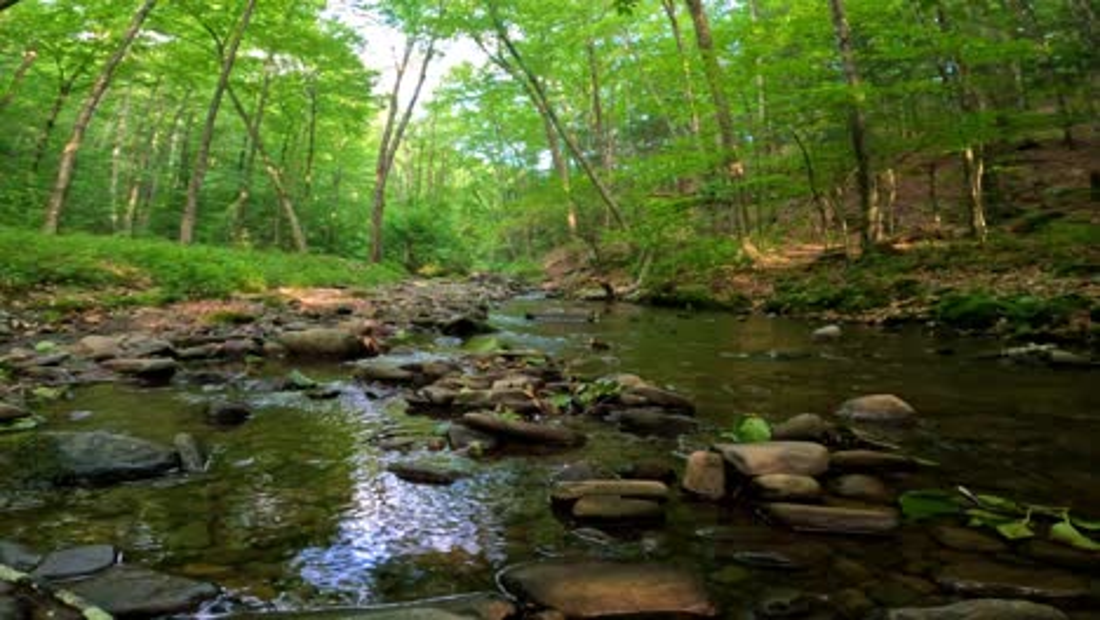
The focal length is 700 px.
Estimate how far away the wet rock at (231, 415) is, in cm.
459.0
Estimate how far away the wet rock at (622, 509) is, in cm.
291.0
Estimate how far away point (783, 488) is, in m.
3.072
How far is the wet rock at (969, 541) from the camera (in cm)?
263.3
